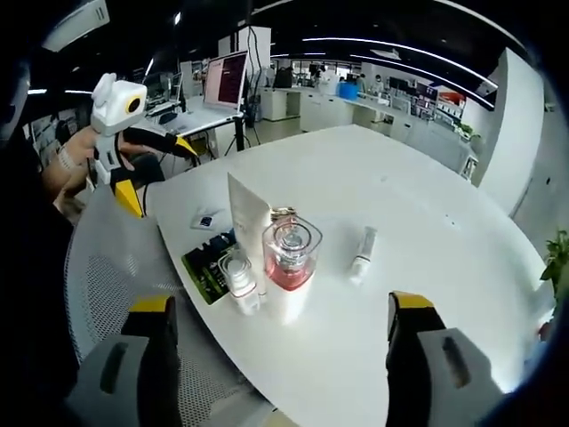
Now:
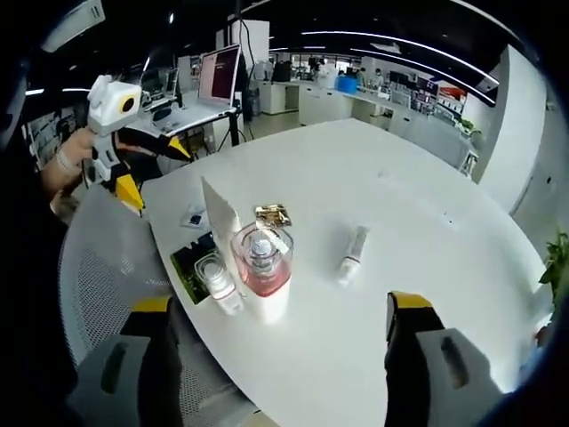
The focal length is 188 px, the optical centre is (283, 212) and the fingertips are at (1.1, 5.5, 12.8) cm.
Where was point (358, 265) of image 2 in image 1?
[369, 264]
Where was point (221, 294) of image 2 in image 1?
[242, 291]
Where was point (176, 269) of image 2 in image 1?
[187, 270]
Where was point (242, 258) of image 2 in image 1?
[271, 251]
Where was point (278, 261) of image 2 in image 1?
[306, 255]
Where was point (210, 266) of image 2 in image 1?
[233, 263]
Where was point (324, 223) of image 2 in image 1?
[333, 224]
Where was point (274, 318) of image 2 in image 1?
[293, 315]
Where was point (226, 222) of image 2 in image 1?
[255, 216]
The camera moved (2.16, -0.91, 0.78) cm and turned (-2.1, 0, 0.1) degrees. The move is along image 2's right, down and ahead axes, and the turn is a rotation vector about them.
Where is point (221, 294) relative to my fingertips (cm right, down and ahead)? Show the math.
In image 1: (242, 291)
Lens distortion: too large to triangulate
Estimated depth ≈ 17.2 cm
Right of the camera ≈ -6.3 cm
Down from the camera ≈ 8.3 cm
Offset = (right, down, depth) - fingertips = (-6.3, 8.3, 17.2) - (1.1, 5.5, 12.8) = (-7.4, 2.8, 4.4) cm
Is that point where the fingertips would close? no
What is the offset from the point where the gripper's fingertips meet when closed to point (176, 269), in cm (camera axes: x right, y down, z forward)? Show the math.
In image 1: (187, 270)
Lens distortion: too large to triangulate
Estimated depth ≈ 27.6 cm
Right of the camera ≈ -18.5 cm
Down from the camera ≈ 9.8 cm
Offset = (right, down, depth) - fingertips = (-18.5, 9.8, 27.6) - (1.1, 5.5, 12.8) = (-19.6, 4.3, 14.8) cm
Is that point where the fingertips would close? no
